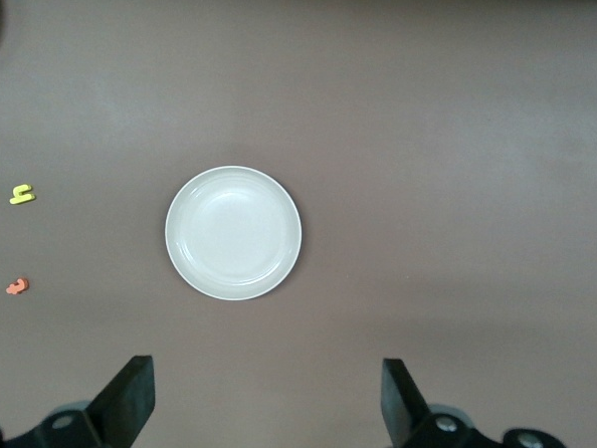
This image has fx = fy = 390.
Input: Camera distance of the surface at column 504, row 362? Reply in plain English.
Output: In this image, the depth of the surface at column 504, row 362 is roughly 62.1cm.
Input: Camera distance of the surface at column 182, row 107? Reply in plain English.
Output: In this image, the depth of the surface at column 182, row 107 is roughly 57.1cm.
Input: Camera distance of the surface at column 434, row 68? Reply in plain English.
Output: In this image, the depth of the surface at column 434, row 68 is roughly 57.0cm.
